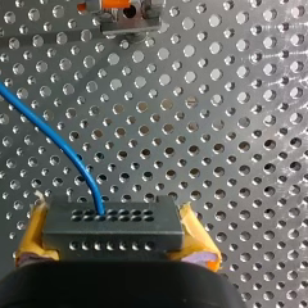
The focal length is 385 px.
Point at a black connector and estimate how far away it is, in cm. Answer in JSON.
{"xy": [113, 222], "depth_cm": 11.5}
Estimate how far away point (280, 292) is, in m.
0.350
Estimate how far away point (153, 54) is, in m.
0.308
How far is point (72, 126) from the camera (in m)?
0.330
